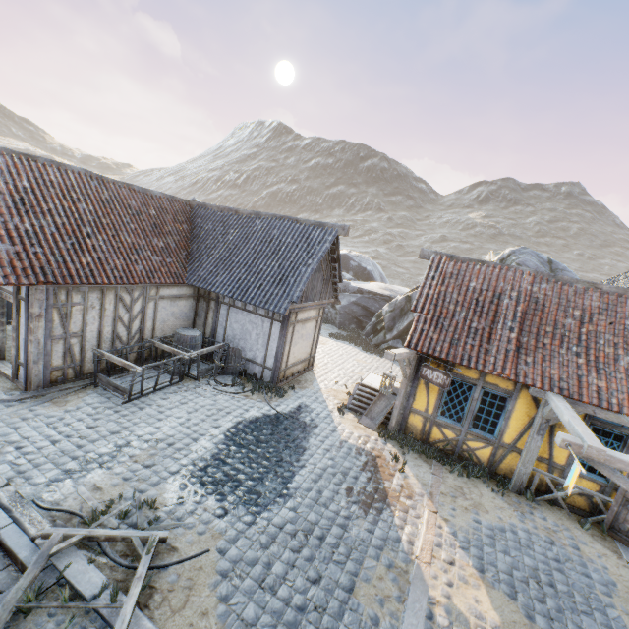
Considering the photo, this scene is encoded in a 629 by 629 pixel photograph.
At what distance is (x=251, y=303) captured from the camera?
10297mm

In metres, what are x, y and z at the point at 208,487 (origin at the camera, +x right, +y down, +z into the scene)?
(-2.15, 3.53, 6.41)

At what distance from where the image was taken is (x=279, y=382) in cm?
1149

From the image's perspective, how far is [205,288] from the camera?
11.1 m

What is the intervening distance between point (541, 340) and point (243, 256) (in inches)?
385

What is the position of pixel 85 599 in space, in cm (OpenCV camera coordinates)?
(-306, 380, 420)

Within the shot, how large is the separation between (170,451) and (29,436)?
289 centimetres

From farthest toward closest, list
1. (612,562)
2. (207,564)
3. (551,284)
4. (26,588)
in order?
(551,284) > (612,562) > (207,564) > (26,588)

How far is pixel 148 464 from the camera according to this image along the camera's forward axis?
6684 mm

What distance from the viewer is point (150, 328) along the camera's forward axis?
35.6 feet

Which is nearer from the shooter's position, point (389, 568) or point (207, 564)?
point (207, 564)

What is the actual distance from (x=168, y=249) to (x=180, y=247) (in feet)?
2.32

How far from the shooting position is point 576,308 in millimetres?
8836

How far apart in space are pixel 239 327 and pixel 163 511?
268 inches

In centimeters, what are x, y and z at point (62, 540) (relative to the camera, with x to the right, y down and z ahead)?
(-384, 343, 479)

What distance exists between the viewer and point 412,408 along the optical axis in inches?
375

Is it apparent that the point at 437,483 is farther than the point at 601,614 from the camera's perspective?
Yes

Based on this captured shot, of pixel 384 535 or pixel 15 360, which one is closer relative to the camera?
pixel 384 535

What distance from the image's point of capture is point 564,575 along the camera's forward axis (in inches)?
241

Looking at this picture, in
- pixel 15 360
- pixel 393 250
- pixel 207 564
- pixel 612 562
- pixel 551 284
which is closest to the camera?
pixel 207 564

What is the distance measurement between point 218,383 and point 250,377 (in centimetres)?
125

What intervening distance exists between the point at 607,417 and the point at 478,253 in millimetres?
70171

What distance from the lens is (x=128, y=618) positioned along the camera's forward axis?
155 inches
